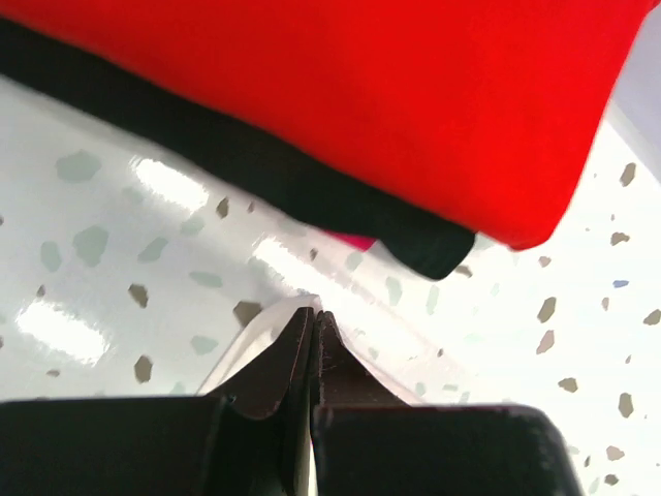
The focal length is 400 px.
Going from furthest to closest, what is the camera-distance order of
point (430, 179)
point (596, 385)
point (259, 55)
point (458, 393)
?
point (596, 385) > point (458, 393) > point (430, 179) > point (259, 55)

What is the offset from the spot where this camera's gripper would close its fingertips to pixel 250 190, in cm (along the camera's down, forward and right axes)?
(-5.1, 2.8, -3.0)

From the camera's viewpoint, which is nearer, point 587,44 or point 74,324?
point 587,44

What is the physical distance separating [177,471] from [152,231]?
190 mm

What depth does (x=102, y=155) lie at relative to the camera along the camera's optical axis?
191mm

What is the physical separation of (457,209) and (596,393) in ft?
0.75

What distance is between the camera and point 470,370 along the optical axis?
0.26 m

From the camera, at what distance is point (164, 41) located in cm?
12.8

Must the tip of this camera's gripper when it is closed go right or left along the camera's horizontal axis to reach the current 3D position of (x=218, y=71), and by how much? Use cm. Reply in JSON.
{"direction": "left", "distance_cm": 3.1}

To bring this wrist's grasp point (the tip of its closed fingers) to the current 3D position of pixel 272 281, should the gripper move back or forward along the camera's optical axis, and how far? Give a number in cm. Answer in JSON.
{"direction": "forward", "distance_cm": 7.1}

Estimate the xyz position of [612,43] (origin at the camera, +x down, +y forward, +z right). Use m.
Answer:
(-0.093, 0.179, 0.124)

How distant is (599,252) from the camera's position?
0.29 meters

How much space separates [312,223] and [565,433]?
0.830 ft

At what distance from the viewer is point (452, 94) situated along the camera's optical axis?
14.9cm

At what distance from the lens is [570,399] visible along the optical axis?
0.29 meters

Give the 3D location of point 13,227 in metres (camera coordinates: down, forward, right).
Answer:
(-0.011, 0.182, -0.148)

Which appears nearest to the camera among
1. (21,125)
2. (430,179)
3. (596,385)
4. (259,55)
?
(259,55)

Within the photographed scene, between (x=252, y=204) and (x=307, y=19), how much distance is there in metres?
0.10

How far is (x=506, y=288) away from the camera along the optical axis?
266 millimetres

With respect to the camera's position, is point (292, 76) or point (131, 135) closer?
point (292, 76)

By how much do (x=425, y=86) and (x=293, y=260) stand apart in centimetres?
11.5

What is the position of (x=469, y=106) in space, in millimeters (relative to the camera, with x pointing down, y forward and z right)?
(-55, 153, 50)

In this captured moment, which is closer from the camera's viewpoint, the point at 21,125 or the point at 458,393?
the point at 21,125

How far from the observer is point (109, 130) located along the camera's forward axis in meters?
0.19

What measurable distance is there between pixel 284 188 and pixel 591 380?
10.67 inches

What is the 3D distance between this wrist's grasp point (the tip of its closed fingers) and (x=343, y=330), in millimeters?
89

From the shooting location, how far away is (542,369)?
11.02 inches
